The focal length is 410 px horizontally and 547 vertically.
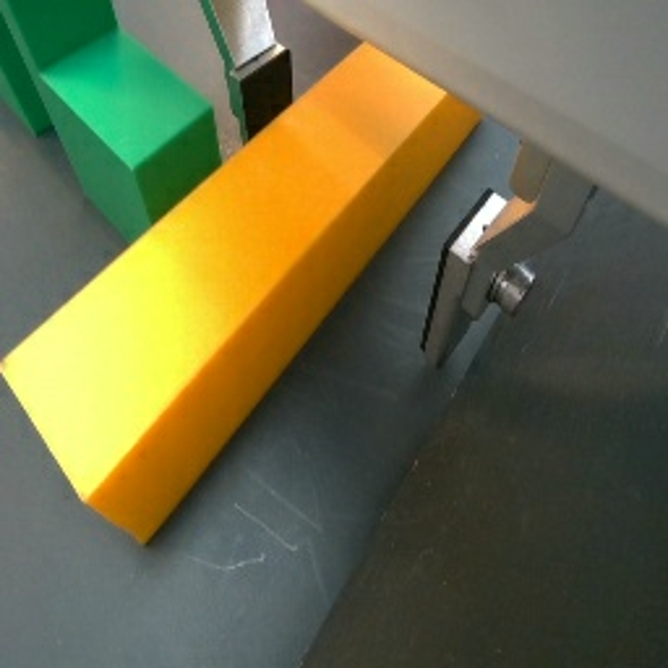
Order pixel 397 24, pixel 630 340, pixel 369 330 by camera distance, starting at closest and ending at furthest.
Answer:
pixel 397 24 < pixel 630 340 < pixel 369 330

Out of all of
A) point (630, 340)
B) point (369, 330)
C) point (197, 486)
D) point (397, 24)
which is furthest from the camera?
point (369, 330)

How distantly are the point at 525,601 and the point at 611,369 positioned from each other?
49 mm

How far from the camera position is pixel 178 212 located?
0.388 ft

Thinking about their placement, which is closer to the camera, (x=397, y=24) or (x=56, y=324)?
(x=397, y=24)

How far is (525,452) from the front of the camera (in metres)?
0.097

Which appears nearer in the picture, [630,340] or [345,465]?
[630,340]

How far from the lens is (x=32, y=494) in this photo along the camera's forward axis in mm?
121

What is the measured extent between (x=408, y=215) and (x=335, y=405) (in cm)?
7.4

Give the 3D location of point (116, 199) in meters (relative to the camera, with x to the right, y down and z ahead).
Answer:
(-0.073, -0.035, 0.141)

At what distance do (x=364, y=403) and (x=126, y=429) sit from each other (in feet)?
0.240

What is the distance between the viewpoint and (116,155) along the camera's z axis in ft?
0.383

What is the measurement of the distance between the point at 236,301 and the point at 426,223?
0.096 meters

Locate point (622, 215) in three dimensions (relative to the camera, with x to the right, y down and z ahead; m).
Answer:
(0.098, -0.030, 0.134)

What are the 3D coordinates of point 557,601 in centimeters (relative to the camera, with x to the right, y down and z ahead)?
(4.1, 3.6, 7.2)

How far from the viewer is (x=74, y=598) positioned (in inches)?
4.33

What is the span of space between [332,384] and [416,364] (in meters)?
0.030

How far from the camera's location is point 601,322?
0.357 ft

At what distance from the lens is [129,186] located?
0.123 meters

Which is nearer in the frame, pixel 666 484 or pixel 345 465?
pixel 666 484

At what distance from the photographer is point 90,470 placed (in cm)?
8.7

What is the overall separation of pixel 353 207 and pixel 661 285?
83 mm

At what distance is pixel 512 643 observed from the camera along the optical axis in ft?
0.238
